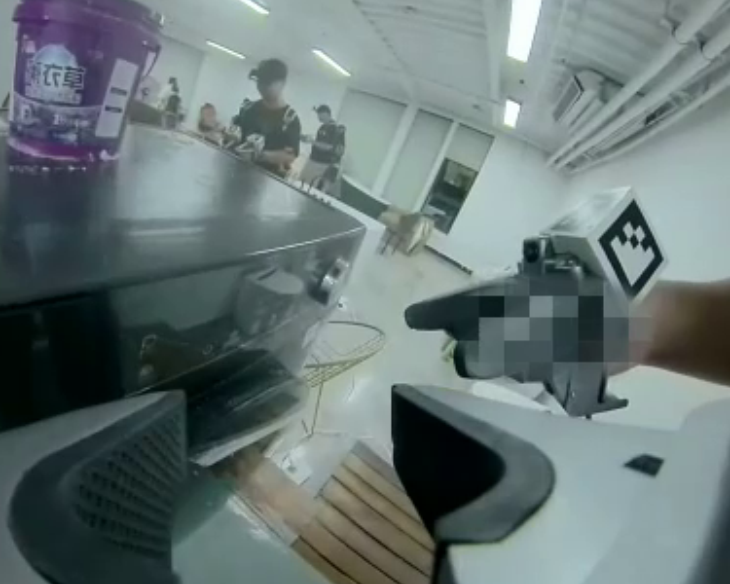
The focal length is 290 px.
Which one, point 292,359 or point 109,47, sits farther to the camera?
point 292,359

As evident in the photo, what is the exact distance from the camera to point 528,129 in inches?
168.80

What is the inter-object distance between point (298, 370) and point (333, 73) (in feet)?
18.435

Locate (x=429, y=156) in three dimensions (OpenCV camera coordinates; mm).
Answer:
(1250, -2412, 5078)

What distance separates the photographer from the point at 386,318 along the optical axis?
9.160 feet

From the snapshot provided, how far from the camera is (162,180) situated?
0.798 feet

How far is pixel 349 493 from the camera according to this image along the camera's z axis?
1.090m

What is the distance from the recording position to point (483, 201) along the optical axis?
5002 mm

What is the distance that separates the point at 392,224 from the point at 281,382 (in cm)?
422.5

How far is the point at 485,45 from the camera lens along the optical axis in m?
2.545

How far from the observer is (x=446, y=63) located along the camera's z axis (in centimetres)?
336.3

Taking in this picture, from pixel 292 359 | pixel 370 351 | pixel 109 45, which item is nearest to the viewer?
pixel 109 45

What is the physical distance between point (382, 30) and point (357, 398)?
13.638 feet

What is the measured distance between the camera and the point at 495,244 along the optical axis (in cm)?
501.1

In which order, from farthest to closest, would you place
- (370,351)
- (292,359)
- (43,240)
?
(370,351), (292,359), (43,240)

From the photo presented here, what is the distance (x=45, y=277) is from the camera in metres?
0.084

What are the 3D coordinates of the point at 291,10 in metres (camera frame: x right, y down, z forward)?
(-0.783, -3.790, 2.811)

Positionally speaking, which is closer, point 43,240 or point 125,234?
point 43,240

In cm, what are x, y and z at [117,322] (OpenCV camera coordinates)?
(-12.7, 2.0, 12.0)

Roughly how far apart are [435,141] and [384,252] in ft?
7.832

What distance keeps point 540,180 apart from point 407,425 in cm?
579.1

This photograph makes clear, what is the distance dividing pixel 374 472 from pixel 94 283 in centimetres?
142.8

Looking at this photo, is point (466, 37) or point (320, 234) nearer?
point (320, 234)
